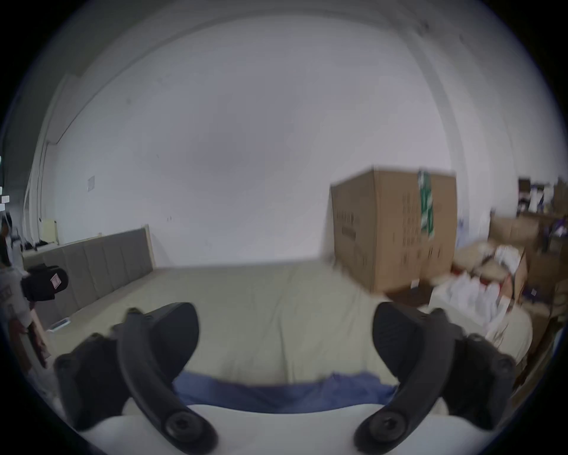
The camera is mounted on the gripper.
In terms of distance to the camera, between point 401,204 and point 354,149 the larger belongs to point 354,149.
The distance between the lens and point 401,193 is 53cm.
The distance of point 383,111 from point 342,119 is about 42cm.
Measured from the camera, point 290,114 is 106cm away.
